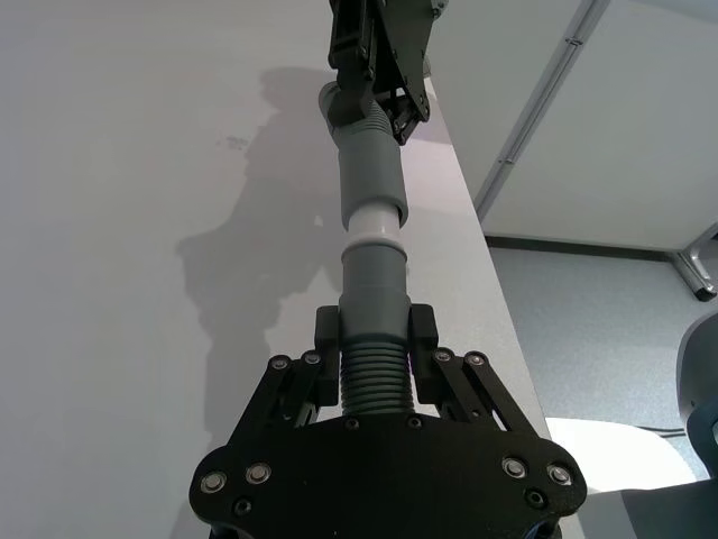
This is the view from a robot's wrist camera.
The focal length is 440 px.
**Tell me the distance from the camera to the surface at column 159, row 122. No need to be exact.**
About 360 mm.

**The surface at column 282, row 164 — depth? No need to be exact.**
About 365 mm.

**Can you tell how far the surface at column 394, row 76 is from the camera? No need to be exact.**
About 243 mm.

**Which object lies further away from the lens, the surface at column 673, row 36 or the surface at column 33, row 484?**
The surface at column 673, row 36.

**What's the distance between the surface at column 307, row 226 and the surface at column 282, row 164? No need to be exact.**
About 74 mm.

